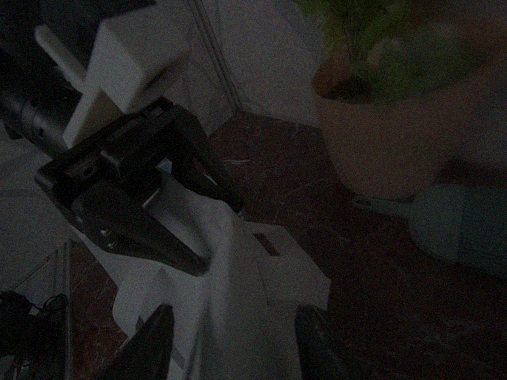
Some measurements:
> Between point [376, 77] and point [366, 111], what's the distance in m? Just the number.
0.033
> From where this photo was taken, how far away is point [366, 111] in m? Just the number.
0.258
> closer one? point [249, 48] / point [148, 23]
point [148, 23]
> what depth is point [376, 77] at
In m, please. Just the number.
0.242
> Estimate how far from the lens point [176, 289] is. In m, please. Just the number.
0.152
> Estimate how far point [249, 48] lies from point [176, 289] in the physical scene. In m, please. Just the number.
0.646
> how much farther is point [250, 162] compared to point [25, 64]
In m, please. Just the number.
0.451
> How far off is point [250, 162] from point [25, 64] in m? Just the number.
0.470
